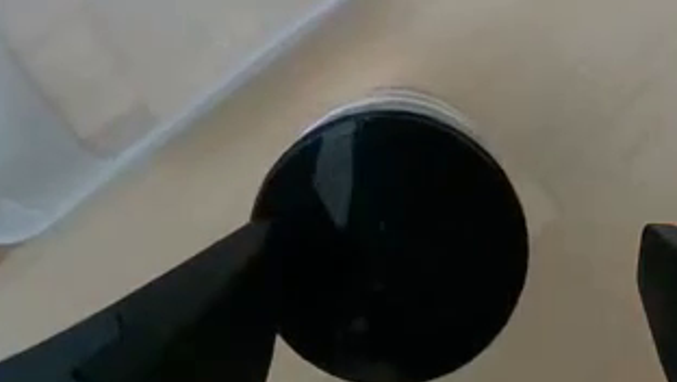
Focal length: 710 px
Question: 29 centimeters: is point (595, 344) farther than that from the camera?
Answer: No

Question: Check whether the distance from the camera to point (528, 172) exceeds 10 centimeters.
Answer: Yes

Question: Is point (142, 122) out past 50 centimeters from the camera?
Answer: No

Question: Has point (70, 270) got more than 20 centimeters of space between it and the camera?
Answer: Yes

